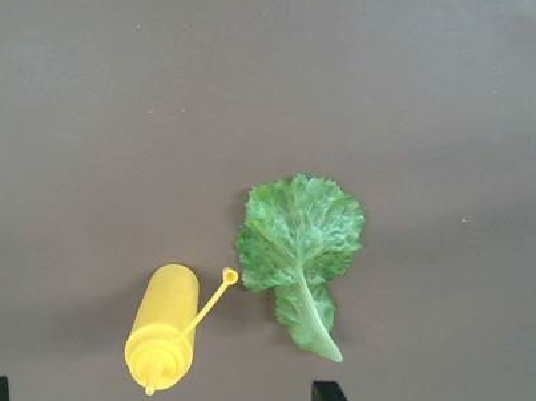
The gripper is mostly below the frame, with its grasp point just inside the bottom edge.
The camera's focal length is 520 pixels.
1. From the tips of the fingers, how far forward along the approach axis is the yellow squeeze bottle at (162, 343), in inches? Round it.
About 7 in
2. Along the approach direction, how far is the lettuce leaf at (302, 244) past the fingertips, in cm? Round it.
About 29 cm
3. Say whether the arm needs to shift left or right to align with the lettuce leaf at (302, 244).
Right
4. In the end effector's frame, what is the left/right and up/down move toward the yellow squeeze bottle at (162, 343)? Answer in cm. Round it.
Left 1 cm, down 5 cm
